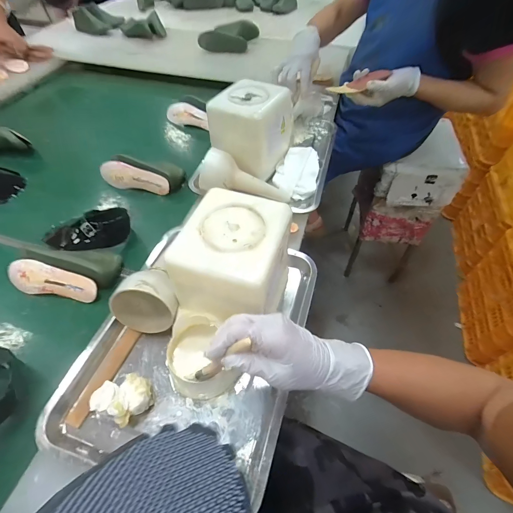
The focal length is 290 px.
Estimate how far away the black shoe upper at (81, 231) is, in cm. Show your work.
Opposite edges: (42, 239), (130, 229)
Physical size ~ 17.8 cm
Apparent size = sqrt((130 - 42)**2 + (239 - 229)**2) = 89 px
Depth = focal length * physical size / apparent size = 290 * 17.8 / 89 = 58.0 cm
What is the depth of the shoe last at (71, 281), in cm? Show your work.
Opposite edges: (7, 273), (119, 275)
Physical size ~ 21.5 cm
Apparent size = sqrt((119 - 7)**2 + (275 - 273)**2) = 112 px
Depth = focal length * physical size / apparent size = 290 * 21.5 / 112 = 55.7 cm
